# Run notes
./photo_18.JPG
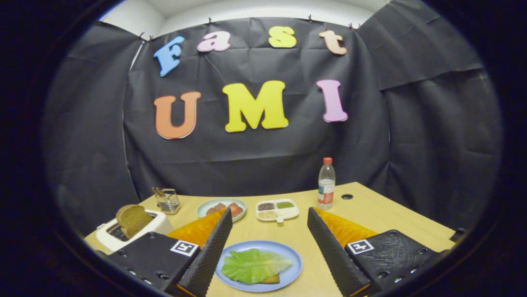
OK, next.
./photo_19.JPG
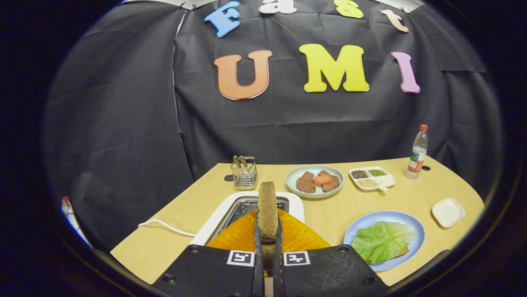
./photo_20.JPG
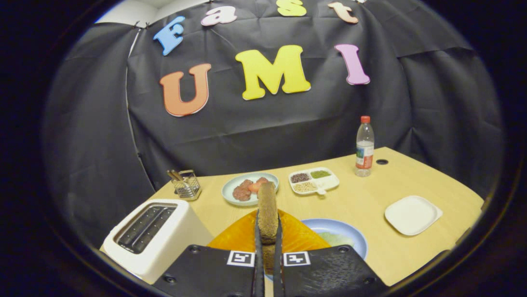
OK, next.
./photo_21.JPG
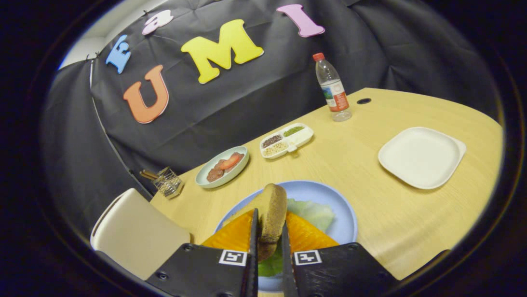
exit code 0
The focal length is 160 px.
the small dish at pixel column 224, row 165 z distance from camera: 47 cm
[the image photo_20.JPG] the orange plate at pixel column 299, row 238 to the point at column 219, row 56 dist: 91 cm
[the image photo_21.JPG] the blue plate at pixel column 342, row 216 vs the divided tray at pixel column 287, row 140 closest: The blue plate
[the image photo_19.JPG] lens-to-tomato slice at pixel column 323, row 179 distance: 50 cm
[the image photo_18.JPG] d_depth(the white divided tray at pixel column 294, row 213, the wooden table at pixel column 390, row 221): 20 cm
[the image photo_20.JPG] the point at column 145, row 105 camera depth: 67 cm
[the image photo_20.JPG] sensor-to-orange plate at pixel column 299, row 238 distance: 8 cm
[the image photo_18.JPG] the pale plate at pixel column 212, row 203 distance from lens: 62 cm
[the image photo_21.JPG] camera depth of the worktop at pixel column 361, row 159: 24 cm
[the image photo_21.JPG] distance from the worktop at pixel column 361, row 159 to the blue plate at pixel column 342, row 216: 15 cm
